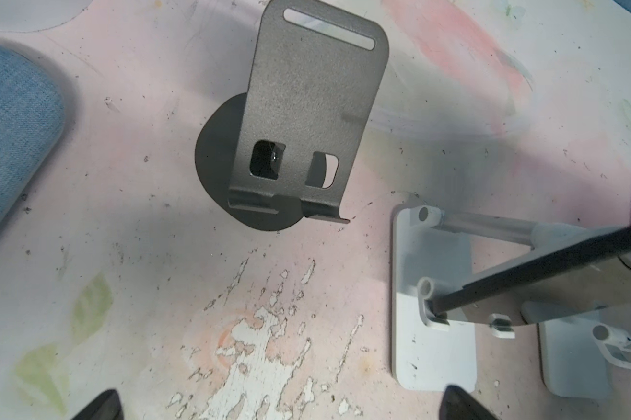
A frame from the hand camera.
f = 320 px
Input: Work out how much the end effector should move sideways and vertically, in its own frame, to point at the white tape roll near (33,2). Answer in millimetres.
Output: Left 122 mm / up 105 mm.
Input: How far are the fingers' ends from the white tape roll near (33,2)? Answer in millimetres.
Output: 209 mm.
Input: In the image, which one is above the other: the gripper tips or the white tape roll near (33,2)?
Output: The white tape roll near (33,2).
